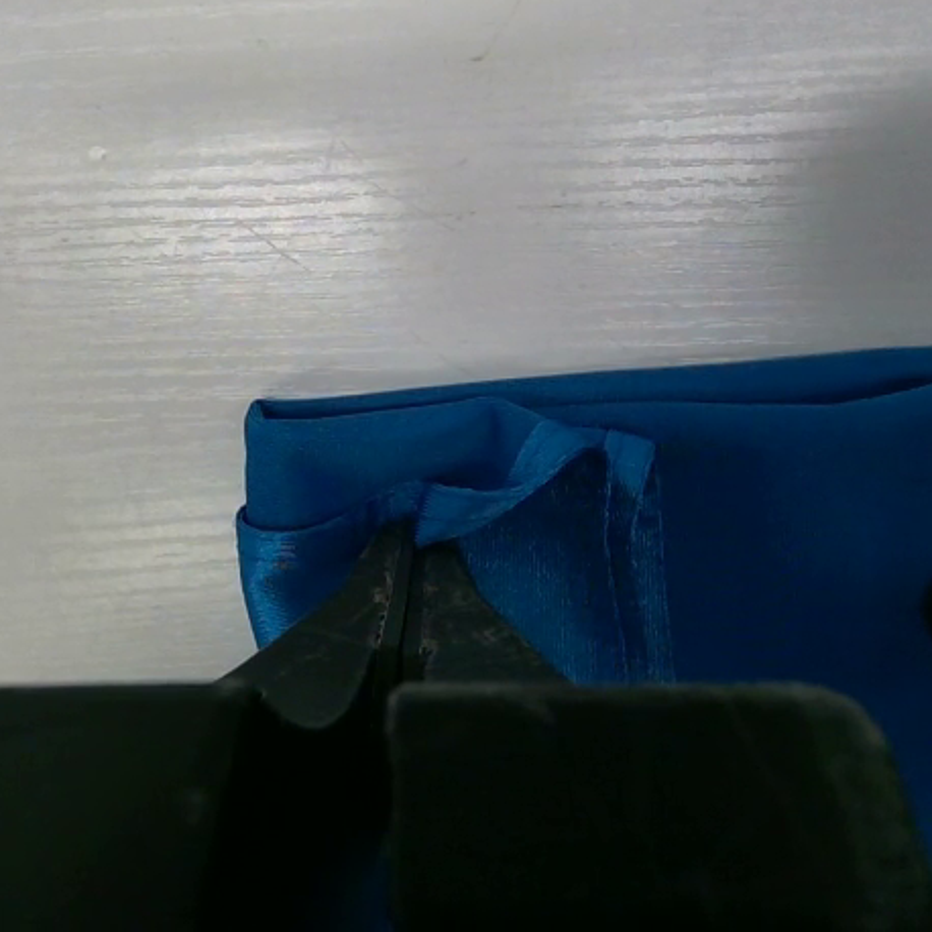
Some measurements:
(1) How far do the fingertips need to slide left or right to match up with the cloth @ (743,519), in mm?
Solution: 60 mm to the right.
